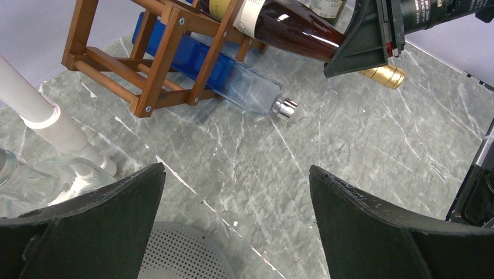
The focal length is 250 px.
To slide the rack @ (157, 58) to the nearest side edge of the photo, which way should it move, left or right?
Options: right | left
left

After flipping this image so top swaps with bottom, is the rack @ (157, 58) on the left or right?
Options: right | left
left

